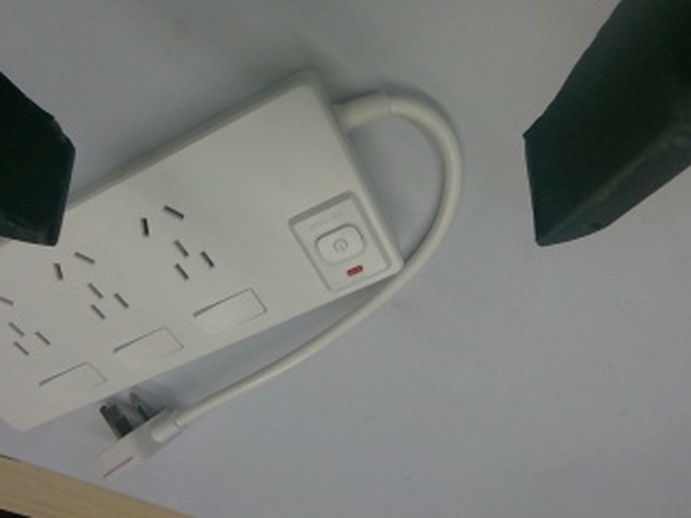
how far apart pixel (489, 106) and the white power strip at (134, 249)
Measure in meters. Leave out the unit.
0.152
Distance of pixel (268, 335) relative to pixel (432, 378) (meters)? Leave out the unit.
0.094
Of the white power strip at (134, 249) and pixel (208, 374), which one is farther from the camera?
pixel (208, 374)
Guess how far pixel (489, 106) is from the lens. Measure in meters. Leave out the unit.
0.188
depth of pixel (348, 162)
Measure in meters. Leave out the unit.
0.173
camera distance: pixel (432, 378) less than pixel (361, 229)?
Nope.
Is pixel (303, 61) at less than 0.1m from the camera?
Nope.
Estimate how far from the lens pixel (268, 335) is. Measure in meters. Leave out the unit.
0.241
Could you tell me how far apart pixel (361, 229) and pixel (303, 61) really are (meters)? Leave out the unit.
0.067
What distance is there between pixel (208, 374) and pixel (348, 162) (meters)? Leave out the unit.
0.146
